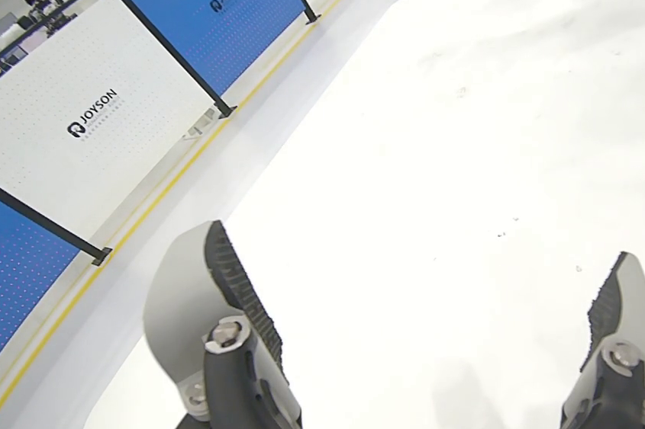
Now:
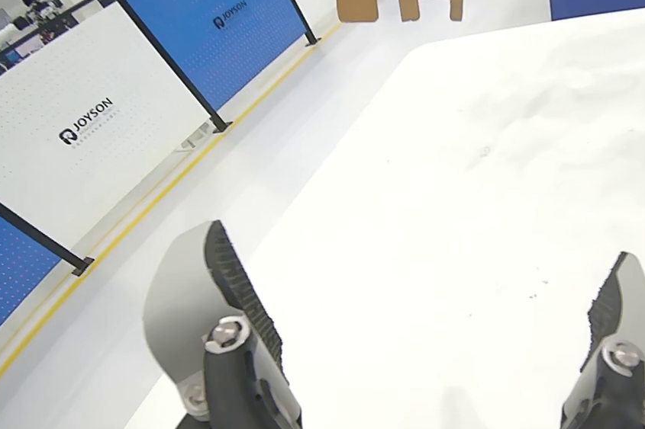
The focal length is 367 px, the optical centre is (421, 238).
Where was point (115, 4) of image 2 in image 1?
out of view
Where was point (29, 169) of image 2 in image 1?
[42, 164]
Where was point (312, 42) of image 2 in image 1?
[312, 19]
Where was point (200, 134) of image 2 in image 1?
[206, 120]
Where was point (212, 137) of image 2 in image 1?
[218, 123]
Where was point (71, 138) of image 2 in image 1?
[79, 131]
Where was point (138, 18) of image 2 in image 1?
[135, 7]
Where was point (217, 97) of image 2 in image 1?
[219, 81]
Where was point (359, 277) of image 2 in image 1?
[326, 230]
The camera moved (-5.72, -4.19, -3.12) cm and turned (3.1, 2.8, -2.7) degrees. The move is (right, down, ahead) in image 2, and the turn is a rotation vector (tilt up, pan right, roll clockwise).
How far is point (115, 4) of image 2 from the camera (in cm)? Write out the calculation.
Match in image 1: out of view, so can't triangulate
Depth ≈ 227.9 cm
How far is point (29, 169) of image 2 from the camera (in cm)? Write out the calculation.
Match in image 1: (42, 164)
Lens distortion: too large to triangulate
Depth ≈ 203.7 cm
